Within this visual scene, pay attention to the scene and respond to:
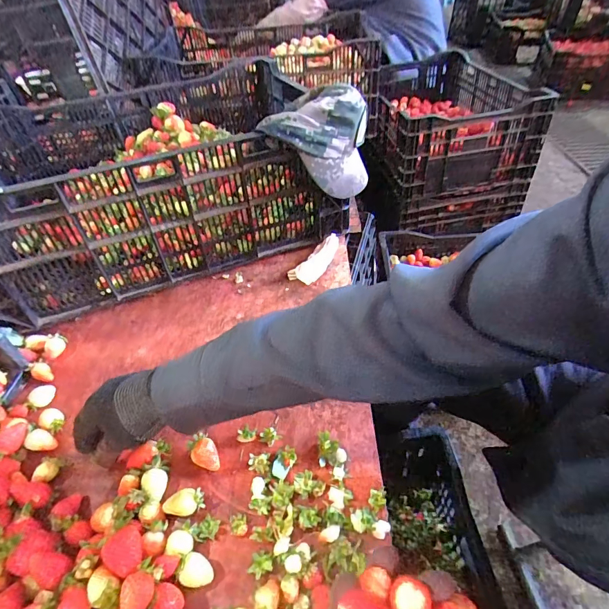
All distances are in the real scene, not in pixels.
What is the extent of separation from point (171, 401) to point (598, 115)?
7.169 feet

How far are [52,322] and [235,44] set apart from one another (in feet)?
3.560

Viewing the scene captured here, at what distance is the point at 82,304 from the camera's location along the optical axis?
59.3 cm

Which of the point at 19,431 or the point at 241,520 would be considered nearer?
the point at 241,520

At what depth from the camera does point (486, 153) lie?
1.030 m

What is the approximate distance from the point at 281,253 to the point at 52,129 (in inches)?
21.50

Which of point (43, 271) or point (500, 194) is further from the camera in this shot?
point (500, 194)

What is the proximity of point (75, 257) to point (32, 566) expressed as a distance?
37.2cm

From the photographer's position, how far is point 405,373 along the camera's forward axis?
0.305m

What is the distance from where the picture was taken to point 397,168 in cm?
102.7

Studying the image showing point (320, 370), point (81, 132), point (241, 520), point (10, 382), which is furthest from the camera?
point (81, 132)

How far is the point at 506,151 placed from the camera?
1034 millimetres

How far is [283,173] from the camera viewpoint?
0.589m

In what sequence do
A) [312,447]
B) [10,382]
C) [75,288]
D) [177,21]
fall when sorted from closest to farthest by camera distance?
1. [312,447]
2. [10,382]
3. [75,288]
4. [177,21]

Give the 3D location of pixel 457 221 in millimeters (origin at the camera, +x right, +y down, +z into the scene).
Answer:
(456, -248, 1159)

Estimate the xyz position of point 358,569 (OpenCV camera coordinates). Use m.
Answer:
(0.046, 0.229, 0.336)

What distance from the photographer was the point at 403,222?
1.124 m

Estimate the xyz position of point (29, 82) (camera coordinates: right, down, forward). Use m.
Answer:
(-0.594, -0.481, 0.841)

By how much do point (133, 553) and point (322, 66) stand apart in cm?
97.8

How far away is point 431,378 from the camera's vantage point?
30.3 cm

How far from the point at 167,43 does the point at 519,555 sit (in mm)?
1508

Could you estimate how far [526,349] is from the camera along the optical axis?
27.1cm

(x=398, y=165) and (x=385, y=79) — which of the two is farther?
(x=385, y=79)
